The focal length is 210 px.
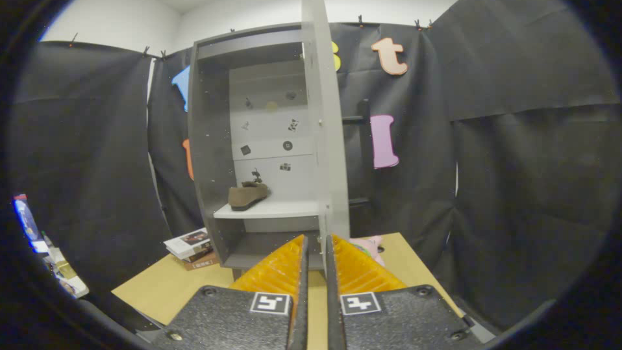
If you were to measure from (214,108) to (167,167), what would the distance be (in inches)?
25.98

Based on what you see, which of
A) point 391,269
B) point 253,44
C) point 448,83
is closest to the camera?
point 253,44

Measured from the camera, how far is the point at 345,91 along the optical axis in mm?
1034

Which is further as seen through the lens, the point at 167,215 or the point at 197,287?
the point at 167,215

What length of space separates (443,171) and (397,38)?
94.3 centimetres

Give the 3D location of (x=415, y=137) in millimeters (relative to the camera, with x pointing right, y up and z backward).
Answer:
(558, 220, -1027)

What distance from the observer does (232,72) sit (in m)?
0.756

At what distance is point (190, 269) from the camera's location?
0.701m

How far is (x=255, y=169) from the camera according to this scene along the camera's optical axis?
84.0 centimetres

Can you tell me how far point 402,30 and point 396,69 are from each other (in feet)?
1.168

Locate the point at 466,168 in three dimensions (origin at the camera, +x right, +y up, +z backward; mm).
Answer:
(835, 23, -926)

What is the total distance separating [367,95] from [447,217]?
94.4cm

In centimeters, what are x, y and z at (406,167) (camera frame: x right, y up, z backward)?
(50.6, 4.1, -105.6)

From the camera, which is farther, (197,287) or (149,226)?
(149,226)

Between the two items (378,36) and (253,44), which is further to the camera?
(378,36)

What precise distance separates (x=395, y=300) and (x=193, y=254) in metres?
0.888

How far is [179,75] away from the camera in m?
0.975

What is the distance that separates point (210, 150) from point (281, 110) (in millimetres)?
337

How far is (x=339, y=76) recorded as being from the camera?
1.024 meters

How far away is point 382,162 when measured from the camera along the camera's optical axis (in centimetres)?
105.4

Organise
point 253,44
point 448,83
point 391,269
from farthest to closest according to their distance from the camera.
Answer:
1. point 448,83
2. point 391,269
3. point 253,44

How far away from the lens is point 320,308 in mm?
506

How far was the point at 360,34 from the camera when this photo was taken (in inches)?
37.80
